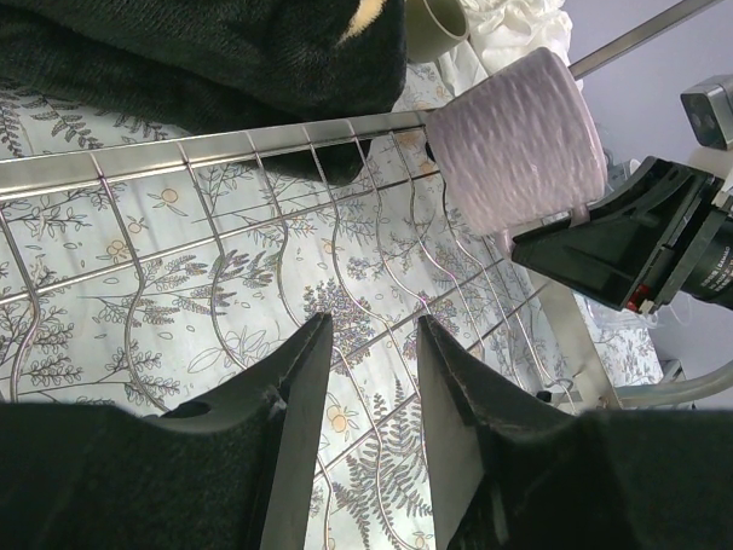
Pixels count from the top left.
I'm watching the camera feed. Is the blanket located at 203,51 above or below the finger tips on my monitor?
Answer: In the frame, the blanket located at 203,51 is above the finger tips.
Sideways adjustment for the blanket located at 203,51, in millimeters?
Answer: Looks like 74 mm left.
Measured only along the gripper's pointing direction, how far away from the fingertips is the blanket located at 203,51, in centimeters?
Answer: 12.4 cm ahead.
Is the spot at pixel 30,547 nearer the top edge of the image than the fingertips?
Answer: No.
